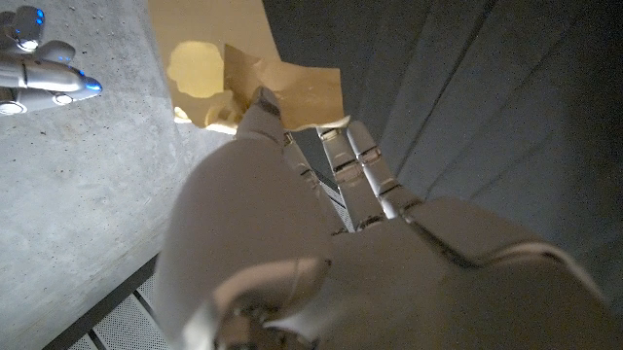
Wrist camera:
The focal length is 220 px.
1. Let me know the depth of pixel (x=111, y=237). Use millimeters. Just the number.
952
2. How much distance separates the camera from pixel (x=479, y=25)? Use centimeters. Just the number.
37.4
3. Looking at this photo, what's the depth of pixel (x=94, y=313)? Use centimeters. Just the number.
103.5
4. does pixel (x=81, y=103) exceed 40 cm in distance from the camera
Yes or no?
yes
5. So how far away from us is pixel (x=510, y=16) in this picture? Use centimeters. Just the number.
34.8
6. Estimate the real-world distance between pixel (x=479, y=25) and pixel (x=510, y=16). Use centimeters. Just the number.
3.9
